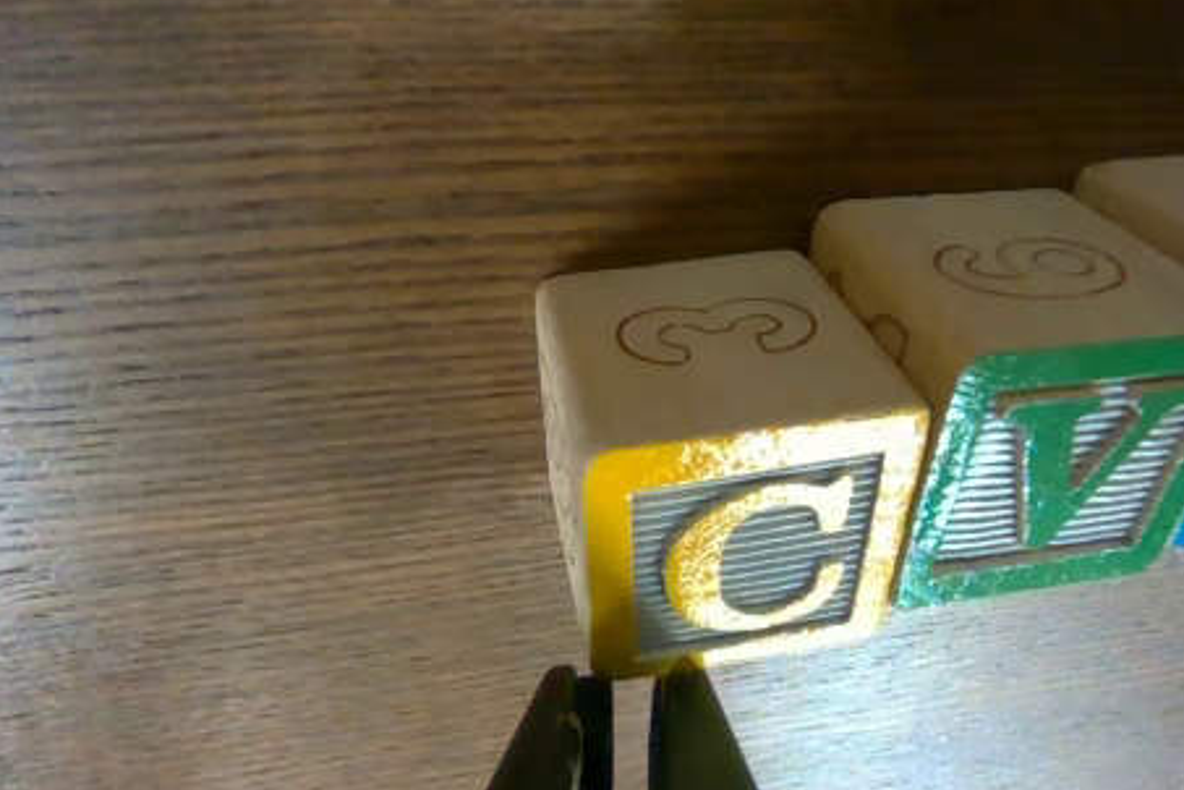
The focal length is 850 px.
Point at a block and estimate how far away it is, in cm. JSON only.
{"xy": [735, 412], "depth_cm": 6.9}
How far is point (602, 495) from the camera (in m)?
0.070
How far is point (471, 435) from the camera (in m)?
0.100
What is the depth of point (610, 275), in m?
0.089
